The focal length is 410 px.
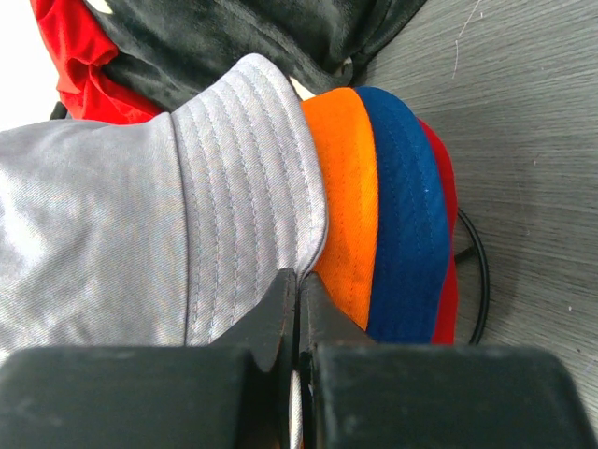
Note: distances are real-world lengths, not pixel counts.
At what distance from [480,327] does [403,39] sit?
251 millimetres

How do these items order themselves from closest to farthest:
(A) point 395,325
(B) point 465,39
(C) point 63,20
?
(A) point 395,325 < (B) point 465,39 < (C) point 63,20

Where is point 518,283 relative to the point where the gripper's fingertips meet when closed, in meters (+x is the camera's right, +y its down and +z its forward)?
(0.126, 0.014, 0.078)

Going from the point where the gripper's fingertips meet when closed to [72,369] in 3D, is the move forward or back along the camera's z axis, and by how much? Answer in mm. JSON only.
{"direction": "back", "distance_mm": 116}

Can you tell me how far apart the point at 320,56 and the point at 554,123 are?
0.227m

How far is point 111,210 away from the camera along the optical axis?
142mm

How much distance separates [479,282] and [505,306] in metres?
0.023

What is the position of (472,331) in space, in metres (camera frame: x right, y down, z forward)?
(0.109, 0.067, 0.251)

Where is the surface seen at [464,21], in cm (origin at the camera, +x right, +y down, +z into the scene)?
(12.1, -14.7, 29.1)

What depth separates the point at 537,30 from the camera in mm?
237

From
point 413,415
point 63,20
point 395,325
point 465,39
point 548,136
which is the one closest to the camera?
point 413,415

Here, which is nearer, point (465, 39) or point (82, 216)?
point (82, 216)

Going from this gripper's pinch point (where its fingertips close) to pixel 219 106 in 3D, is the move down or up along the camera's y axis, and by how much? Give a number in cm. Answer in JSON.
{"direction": "up", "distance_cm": 6.6}

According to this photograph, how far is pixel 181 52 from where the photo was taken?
367mm

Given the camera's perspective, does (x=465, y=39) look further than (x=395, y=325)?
Yes

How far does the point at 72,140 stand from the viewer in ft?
0.513

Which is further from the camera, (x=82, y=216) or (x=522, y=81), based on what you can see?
(x=522, y=81)

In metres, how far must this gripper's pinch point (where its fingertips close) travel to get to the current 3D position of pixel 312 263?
0.016

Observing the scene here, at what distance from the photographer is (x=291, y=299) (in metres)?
0.111

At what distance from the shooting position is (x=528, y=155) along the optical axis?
232 millimetres

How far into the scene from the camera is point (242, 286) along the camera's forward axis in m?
0.138

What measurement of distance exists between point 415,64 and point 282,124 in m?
0.234

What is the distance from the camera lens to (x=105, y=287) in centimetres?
13.7

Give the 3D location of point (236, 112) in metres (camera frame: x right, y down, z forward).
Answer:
(-0.023, -0.042, 0.154)

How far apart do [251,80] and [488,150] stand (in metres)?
0.171

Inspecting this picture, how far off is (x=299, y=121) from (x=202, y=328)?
8.1 cm

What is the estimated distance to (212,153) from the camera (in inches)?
5.85
